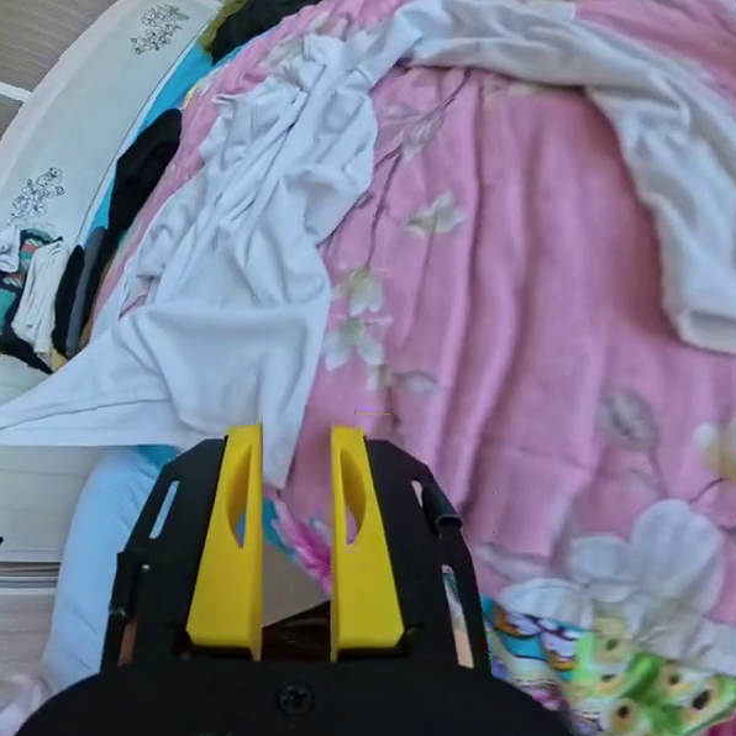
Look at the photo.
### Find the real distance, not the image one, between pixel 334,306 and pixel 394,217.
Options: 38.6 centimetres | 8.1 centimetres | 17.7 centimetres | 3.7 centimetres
8.1 centimetres

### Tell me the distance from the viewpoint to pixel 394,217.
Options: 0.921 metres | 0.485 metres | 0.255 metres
0.255 metres

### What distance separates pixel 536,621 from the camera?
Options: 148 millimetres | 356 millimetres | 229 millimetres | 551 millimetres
148 millimetres

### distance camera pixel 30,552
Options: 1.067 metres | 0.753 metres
1.067 metres

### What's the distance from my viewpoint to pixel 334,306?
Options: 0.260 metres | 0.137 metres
0.260 metres

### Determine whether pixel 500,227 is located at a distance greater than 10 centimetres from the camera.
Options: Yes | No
Yes

